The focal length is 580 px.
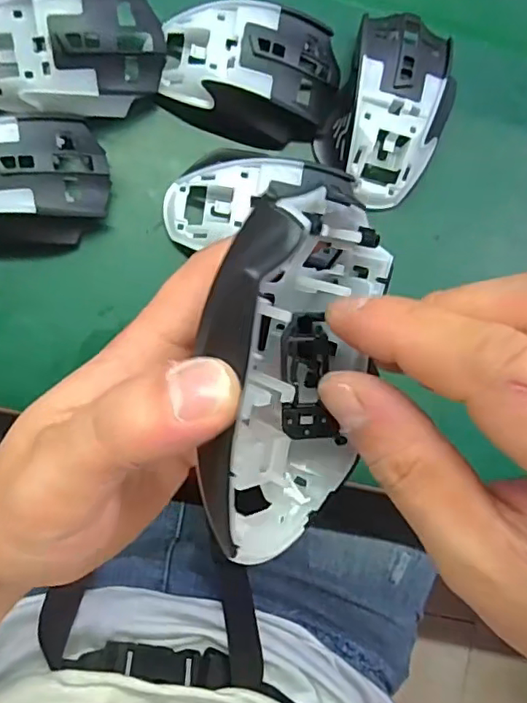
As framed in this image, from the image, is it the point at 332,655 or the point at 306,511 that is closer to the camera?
the point at 306,511

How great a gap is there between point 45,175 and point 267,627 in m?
0.321

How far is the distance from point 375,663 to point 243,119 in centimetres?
40.3

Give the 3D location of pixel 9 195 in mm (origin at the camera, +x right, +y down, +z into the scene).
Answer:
(-138, -85, 306)

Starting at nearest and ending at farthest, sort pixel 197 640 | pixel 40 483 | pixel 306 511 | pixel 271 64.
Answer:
pixel 40 483
pixel 306 511
pixel 271 64
pixel 197 640

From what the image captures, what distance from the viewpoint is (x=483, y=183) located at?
38.1 cm

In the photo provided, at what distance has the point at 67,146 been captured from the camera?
12.71 inches

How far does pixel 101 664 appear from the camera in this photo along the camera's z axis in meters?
0.336

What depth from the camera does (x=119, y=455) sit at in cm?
14.6

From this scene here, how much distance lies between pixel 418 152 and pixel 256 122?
0.099 meters

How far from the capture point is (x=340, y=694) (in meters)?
0.391

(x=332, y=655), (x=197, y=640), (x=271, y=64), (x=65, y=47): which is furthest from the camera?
(x=332, y=655)

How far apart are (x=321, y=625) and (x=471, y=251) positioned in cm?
28.7

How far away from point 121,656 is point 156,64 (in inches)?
13.70

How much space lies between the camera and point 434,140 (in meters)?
0.353

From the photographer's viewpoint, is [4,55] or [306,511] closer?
[306,511]

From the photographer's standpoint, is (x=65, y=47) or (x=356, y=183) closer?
(x=65, y=47)

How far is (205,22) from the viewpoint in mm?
324

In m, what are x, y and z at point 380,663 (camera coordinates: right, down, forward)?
(0.090, 0.239, 0.450)

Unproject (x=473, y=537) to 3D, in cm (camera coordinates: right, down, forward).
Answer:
(5.8, 5.1, 16.3)

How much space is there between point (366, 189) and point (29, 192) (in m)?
0.198

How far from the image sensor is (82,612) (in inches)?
13.91

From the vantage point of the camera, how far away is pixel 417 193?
37.0 cm
